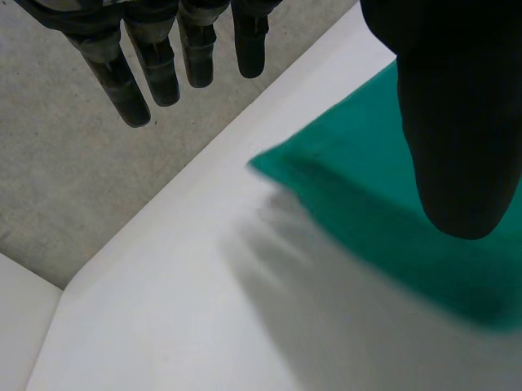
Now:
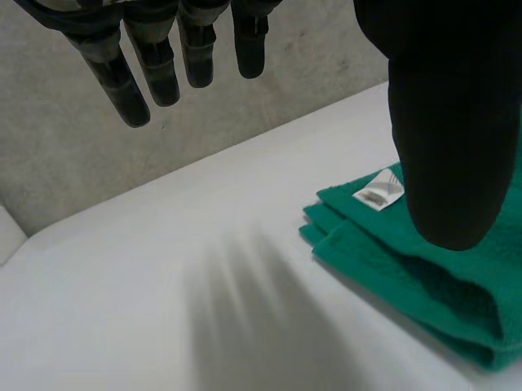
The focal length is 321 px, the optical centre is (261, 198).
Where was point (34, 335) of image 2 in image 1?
[115, 377]
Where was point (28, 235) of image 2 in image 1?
[61, 288]
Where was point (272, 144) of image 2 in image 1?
[275, 100]
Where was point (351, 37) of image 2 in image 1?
out of view
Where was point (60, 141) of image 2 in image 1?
[56, 179]
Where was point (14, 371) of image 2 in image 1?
out of view
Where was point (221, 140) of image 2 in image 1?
[219, 119]
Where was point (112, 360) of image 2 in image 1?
[221, 369]
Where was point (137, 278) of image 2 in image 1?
[201, 276]
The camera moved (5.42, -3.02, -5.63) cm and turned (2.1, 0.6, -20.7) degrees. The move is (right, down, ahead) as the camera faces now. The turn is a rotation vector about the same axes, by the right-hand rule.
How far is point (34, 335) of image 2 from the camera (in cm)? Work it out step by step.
Same point in image 1: (115, 377)
Lens distortion: small
Corrected for the turn = (115, 377) rotated by (-2.1, -0.6, 20.7) degrees = (51, 328)
Shift in x = 51 - 34 = 17 px
Pixels from centre = 51 - 261 = -210 px
Depth = (focal length * move right - pixels from centre * move ahead) / shift = (321 * 5.42 - (-210) * (-5.63)) / 17 = (1739.82 - 1182.3) / 17 = 557.52 / 17 = 32.8 cm
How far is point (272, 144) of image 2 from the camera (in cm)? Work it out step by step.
Same point in image 1: (275, 100)
Lens distortion: small
Corrected for the turn = (275, 100) rotated by (-2.1, -0.6, 20.7) degrees = (303, 123)
Shift in x = 303 - 272 = 31 px
Pixels from centre = 303 - 261 = 42 px
Depth = (focal length * move right - pixels from centre * move ahead) / shift = (321 * 5.42 - 42 * (-5.63)) / 31 = (1739.82 - (-236.46)) / 31 = 1976.28 / 31 = 63.8 cm
